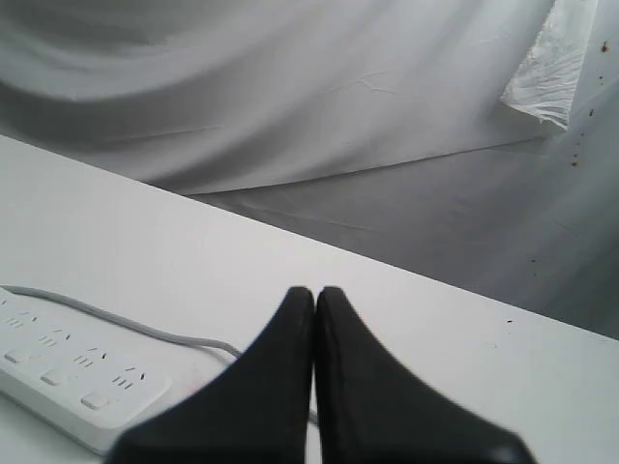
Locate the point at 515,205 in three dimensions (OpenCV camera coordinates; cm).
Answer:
(56.6, -1.7, 131.2)

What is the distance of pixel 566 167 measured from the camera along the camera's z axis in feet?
4.130

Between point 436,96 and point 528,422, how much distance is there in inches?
38.30

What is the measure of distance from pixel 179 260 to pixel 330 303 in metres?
0.582

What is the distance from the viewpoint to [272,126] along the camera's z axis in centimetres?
143.4

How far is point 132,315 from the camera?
51.8 cm

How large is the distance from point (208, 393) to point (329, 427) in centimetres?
2.2

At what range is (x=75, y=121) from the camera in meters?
1.592

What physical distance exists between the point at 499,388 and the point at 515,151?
90.4cm

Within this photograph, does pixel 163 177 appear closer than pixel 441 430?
No

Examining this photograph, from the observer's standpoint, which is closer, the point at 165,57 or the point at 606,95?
the point at 606,95

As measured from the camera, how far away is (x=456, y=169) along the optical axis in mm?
1326

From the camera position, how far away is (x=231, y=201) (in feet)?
5.084

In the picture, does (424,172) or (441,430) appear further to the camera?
(424,172)

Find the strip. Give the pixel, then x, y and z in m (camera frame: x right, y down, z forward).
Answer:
(68, 371), at (-0.189, 0.126, 0.378)

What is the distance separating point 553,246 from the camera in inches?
51.69

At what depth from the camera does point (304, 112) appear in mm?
1395

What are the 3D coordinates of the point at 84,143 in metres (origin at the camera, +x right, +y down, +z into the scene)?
(-0.756, -0.229, 1.621)
